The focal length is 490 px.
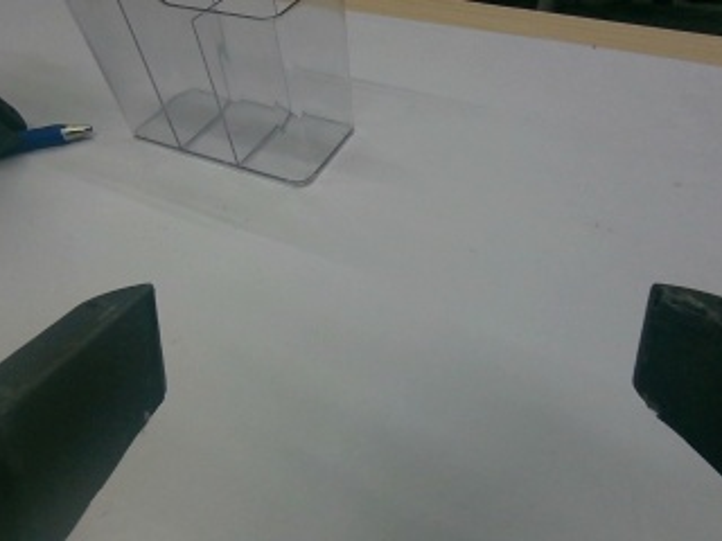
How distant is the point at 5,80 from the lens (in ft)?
1.154

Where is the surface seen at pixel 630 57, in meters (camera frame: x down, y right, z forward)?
(-0.136, 0.171, 0.313)

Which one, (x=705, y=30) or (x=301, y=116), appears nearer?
(x=301, y=116)

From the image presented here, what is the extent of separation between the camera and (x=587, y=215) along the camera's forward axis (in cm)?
22.9

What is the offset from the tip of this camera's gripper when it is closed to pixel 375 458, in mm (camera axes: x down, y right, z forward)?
(56, -2, 51)

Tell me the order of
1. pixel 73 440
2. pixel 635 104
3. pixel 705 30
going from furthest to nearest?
pixel 705 30
pixel 635 104
pixel 73 440

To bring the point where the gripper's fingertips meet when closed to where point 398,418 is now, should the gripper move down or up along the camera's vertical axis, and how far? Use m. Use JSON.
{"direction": "down", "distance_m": 0.045}

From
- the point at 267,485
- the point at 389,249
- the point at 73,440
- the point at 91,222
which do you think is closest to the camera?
the point at 73,440

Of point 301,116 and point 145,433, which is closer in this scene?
point 145,433

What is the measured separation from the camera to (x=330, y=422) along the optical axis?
172 mm

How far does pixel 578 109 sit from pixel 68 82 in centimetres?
34.2

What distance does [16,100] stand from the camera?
0.331 m

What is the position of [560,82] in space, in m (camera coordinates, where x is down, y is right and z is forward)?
(-0.115, 0.122, 0.301)

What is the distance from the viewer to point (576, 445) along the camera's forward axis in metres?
0.163

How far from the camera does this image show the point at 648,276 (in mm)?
205

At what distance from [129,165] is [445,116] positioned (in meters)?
0.183

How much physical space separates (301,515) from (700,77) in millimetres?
324

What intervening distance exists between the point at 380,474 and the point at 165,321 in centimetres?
10.8

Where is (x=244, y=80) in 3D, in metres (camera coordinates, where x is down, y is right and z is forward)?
(-0.084, -0.051, 0.214)

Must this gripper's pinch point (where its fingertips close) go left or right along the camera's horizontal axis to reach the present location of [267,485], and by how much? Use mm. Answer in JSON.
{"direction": "left", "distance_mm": 37}

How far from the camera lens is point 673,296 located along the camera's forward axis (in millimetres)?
79

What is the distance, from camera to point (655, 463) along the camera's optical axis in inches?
6.22

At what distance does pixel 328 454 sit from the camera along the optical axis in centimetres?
16.5

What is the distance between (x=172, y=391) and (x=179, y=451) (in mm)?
24

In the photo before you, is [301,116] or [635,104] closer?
[301,116]

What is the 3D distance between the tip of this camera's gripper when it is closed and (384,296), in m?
0.094

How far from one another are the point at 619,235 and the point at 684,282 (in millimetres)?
32
